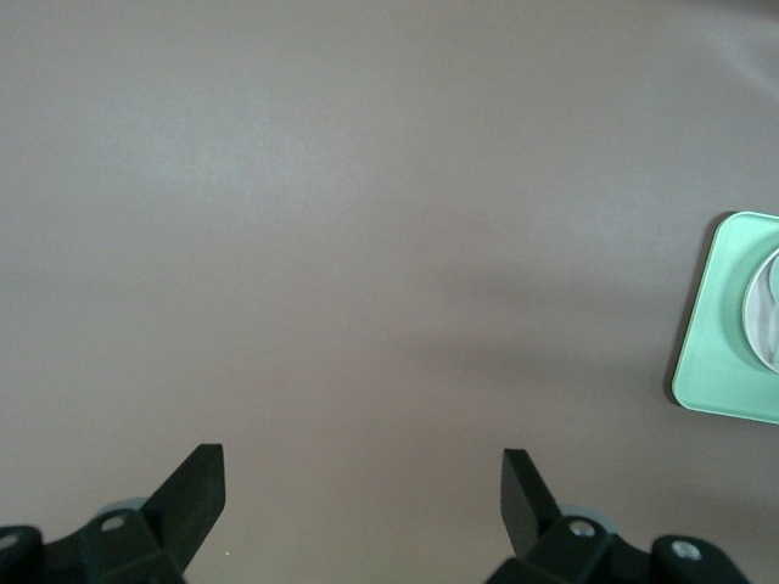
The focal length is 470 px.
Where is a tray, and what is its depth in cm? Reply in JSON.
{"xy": [712, 353], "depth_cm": 61.5}
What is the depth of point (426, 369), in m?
0.619
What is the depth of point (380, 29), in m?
0.557
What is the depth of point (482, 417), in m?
0.630
